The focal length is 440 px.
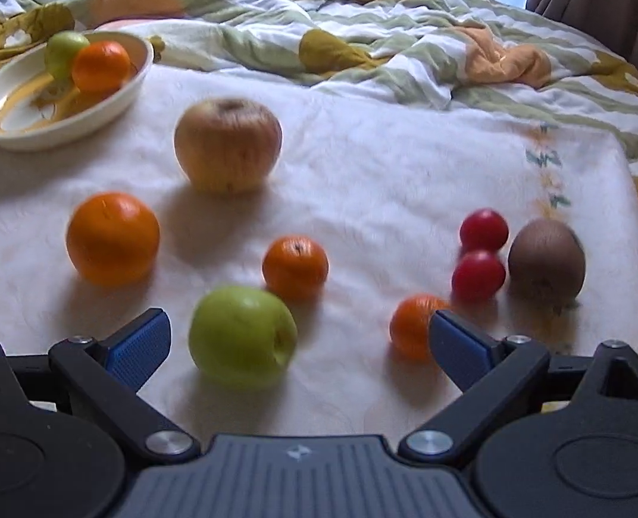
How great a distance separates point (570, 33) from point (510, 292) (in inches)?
41.63

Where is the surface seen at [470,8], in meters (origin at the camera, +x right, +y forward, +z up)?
(0.395, 0.948, 0.621)

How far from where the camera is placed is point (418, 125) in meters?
0.354

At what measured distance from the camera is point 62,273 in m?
0.248

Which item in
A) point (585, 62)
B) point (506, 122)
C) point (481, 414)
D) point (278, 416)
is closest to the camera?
point (481, 414)

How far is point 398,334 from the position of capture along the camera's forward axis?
221 mm

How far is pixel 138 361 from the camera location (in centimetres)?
10.7

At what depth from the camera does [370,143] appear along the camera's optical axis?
33.5 centimetres

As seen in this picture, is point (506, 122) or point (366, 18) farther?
point (366, 18)

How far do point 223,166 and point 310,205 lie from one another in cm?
6.4

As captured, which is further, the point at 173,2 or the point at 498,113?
the point at 173,2

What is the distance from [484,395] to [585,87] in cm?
91.7

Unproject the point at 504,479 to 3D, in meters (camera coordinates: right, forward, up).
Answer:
(0.025, 0.050, -0.030)

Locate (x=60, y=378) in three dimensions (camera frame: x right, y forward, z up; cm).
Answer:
(-5.2, 7.7, -2.6)

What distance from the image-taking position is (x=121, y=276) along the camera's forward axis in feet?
0.755

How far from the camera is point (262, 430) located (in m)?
0.203

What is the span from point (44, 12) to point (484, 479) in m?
1.160

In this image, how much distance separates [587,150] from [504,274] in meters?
0.192

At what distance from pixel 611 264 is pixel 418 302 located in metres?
0.160

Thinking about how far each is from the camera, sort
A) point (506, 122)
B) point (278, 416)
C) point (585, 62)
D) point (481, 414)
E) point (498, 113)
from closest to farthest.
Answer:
1. point (481, 414)
2. point (278, 416)
3. point (506, 122)
4. point (498, 113)
5. point (585, 62)

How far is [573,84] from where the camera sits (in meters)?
0.740

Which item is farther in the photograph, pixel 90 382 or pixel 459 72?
pixel 459 72

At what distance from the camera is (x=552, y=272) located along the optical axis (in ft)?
0.750
